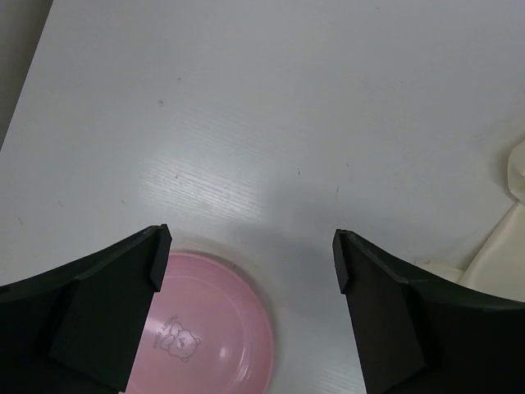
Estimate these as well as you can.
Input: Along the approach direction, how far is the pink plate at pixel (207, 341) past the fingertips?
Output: 1.8cm
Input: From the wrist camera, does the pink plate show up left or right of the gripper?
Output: Left
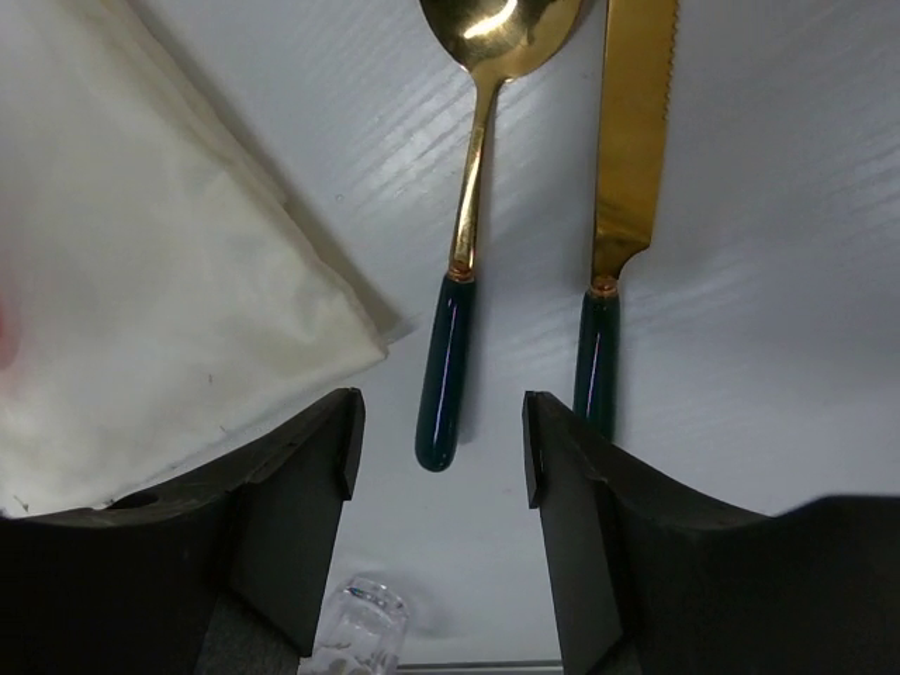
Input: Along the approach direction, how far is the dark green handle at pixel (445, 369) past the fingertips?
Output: 2.9cm
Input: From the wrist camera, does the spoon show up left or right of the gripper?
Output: Right
